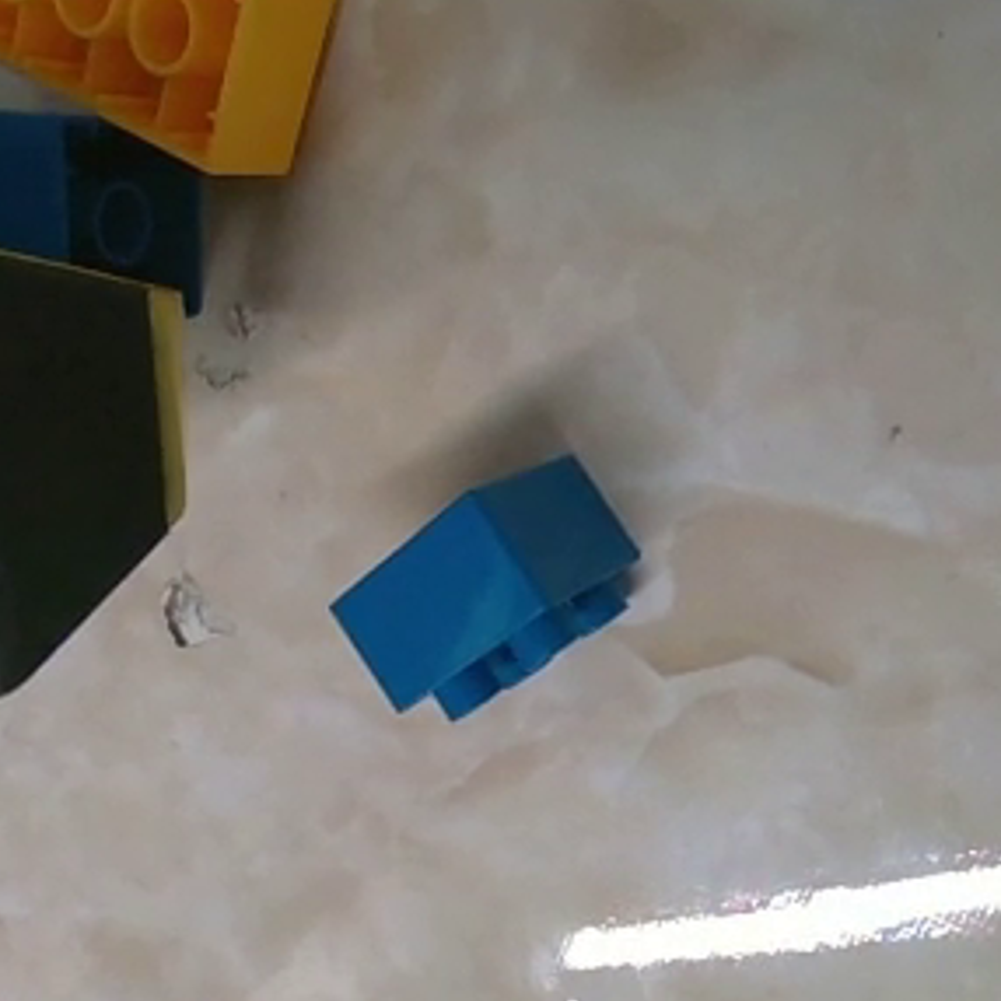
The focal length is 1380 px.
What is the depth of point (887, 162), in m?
0.173
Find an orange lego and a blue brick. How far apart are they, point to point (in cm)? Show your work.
Orange lego: pixel (173, 19), depth ≈ 19.9 cm
Blue brick: pixel (516, 572), depth ≈ 18.2 cm
Difference across the image ≈ 9.5 cm
Depth difference = 19.9 − 18.2 = 1.7 cm
Straight-line distance = √(difference across the image² + depth difference²) = √(9.5² + 1.7²) = 9.7 cm
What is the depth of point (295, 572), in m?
0.244
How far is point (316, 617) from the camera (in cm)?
24.4
